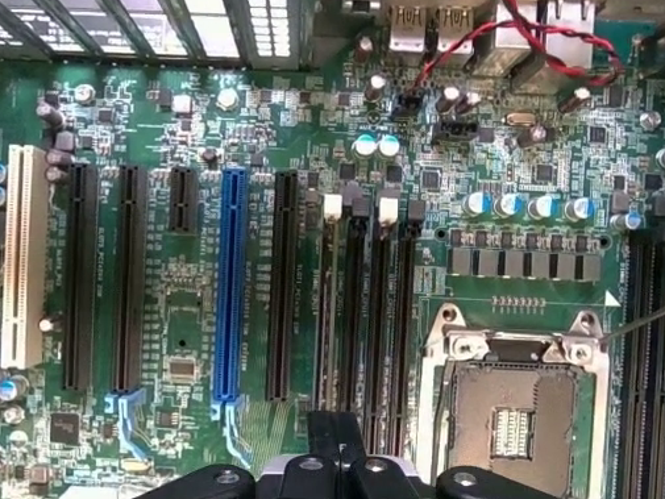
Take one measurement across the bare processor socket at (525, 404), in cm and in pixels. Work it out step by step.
Physical span ≈ 7.6 cm
Endpoints: (421, 398), (606, 409)
Span in the image = √((606 − 421)² + (409 − 398)²) = 185 px
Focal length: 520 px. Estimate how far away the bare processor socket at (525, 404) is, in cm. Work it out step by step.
Distance = focal length × physical span ÷ span in the image = 520 × 7.6 ÷ 185 = 21.4 cm
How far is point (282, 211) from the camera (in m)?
0.201
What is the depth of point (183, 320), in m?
0.212
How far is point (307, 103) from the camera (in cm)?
21.0
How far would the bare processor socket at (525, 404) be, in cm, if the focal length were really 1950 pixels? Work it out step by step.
Distance = focal length × physical span ÷ span in the image = 1950 × 7.6 ÷ 185 = 80.1 cm
